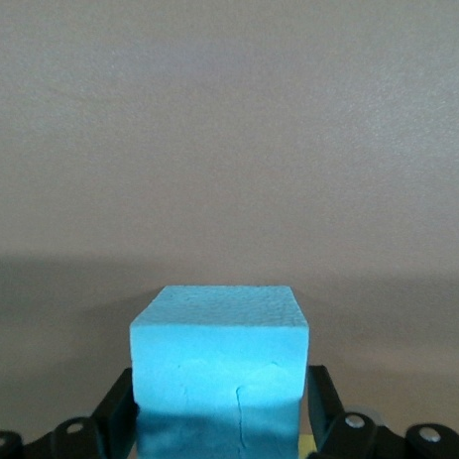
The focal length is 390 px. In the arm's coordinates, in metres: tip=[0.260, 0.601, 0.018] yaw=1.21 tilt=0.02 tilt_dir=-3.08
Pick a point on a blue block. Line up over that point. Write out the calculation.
Blue block: pixel (220, 351)
Going straight down, the gripper lands at: (226, 379)
Error right in the image ≈ 0.000 m
Error up in the image ≈ 0.028 m
Image right, in the arm's axes = (cos(yaw), sin(yaw)) = (cos(1.21), sin(1.21)) = (0.353, 0.936)
Image up, in the arm's axes = (-sin(yaw), cos(yaw)) = (-0.936, 0.353)
Move = error right × image right + error up × image up = 0.000 × (0.353, 0.936) + 0.028 × (-0.936, 0.353) = (-0.026, 0.010) m
Target = tip + move = (0.260, 0.601) + (-0.026, 0.010) = (0.234, 0.611) m
Distance to move = √((-0.026)² + 0.010²) = 0.028 m
Lined up already (within 0.02 m)? 0.028 ≥ 0.02, so no
